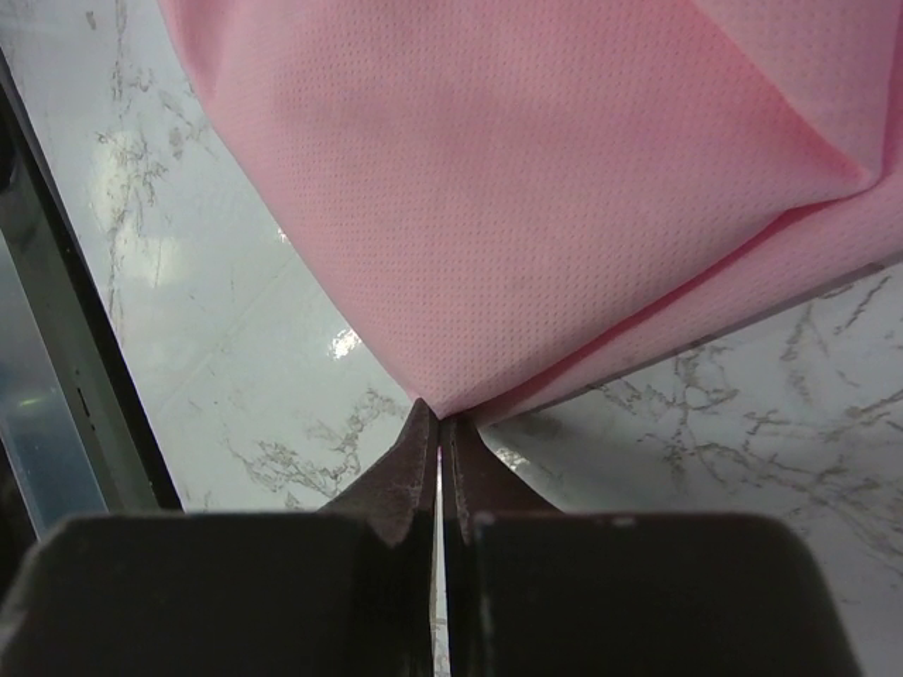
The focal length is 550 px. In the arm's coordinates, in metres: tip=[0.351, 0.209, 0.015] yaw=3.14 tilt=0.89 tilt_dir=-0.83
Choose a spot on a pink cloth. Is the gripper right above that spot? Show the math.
Pink cloth: pixel (538, 193)
Going straight down, the gripper lands at: (457, 409)
Gap right in the image ≈ 0.036 m
Gap up in the image ≈ 0.058 m
Image right, in the arm's axes = (cos(yaw), sin(yaw)) = (cos(3.14), sin(3.14)) = (-1.000, 0.002)
Image up, in the arm's axes = (-sin(yaw), cos(yaw)) = (-0.002, -1.000)
Move = gap right · image right + gap up · image up = 0.036 · (-1.000, 0.002) + 0.058 · (-0.002, -1.000) = (-0.036, -0.058) m
Target = tip + move = (0.351, 0.209) + (-0.036, -0.058) = (0.315, 0.151) m
Length of the move = √((-0.036)² + (-0.058)²) = 0.068 m
Lined up (within 0.02 m)? 0.068 ≥ 0.02, so no
